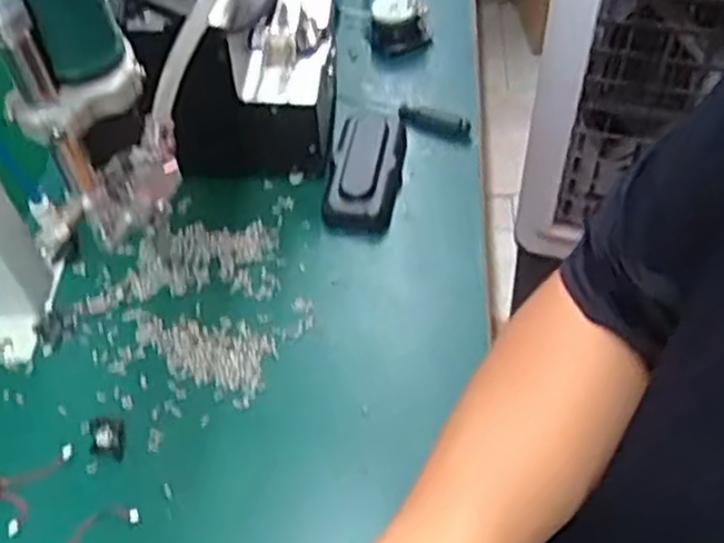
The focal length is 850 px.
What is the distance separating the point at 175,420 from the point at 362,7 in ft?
1.388

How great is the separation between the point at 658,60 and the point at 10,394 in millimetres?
636

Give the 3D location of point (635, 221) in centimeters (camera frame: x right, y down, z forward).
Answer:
(13.6, -2.5, 42.4)

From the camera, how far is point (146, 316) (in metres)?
0.582

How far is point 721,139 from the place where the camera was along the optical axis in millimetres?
361

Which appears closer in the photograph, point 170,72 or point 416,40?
point 170,72

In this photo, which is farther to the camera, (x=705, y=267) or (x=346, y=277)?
(x=346, y=277)

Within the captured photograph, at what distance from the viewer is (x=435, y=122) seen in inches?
26.46

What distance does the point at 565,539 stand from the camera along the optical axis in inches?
17.14

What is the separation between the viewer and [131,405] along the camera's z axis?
540 mm

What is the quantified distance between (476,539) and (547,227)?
627 millimetres

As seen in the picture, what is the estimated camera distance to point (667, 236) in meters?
0.398

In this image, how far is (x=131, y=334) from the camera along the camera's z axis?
1.888 ft

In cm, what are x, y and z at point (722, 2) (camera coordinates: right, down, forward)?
(30.9, -23.0, 73.0)

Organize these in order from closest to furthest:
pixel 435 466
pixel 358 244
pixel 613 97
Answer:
pixel 435 466, pixel 358 244, pixel 613 97

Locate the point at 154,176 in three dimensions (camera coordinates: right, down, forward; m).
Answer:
(-0.097, -0.044, 0.393)

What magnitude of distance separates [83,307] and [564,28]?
0.502 meters

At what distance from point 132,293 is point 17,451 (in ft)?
0.432

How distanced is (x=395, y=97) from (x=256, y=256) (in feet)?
0.611

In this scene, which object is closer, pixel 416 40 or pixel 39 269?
pixel 39 269

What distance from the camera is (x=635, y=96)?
2.770 ft

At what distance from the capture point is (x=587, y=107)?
0.859 meters

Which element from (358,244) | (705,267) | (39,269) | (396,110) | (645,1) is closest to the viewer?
(705,267)
